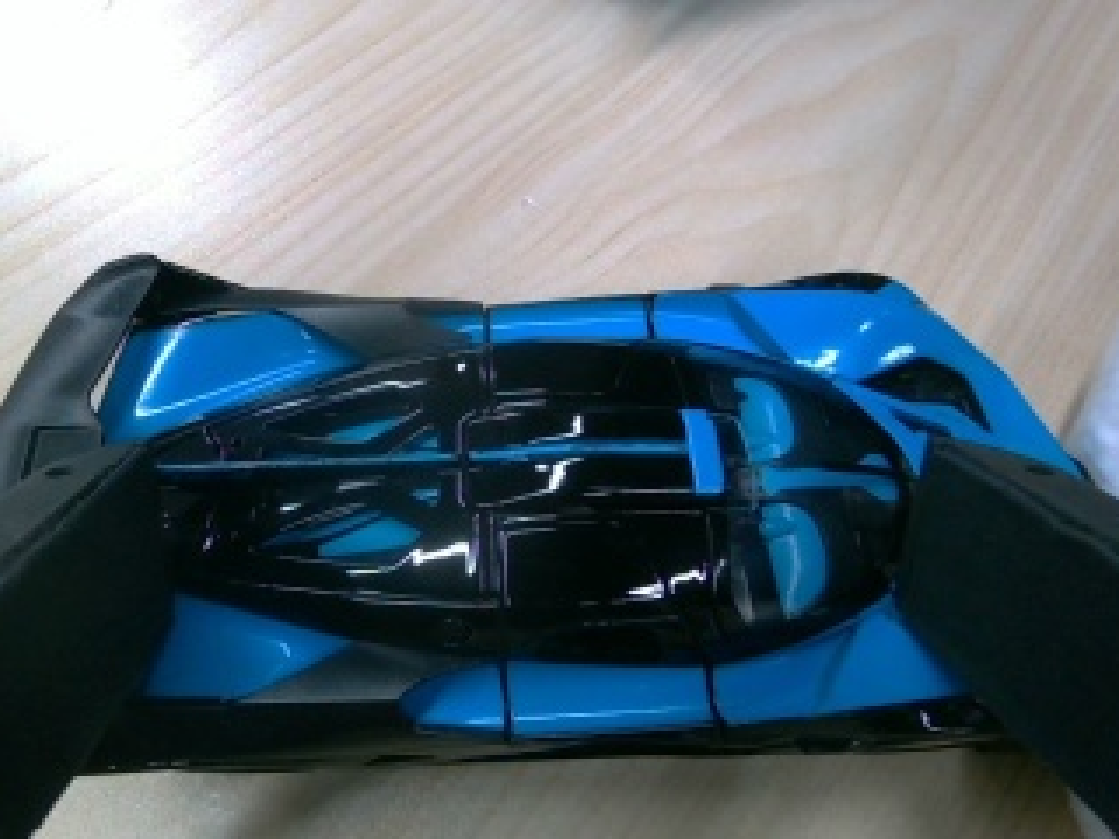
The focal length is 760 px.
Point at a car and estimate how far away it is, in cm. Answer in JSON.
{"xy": [536, 515], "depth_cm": 8.6}
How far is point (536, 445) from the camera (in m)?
0.087
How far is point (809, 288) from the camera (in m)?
0.110
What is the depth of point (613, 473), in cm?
9.0
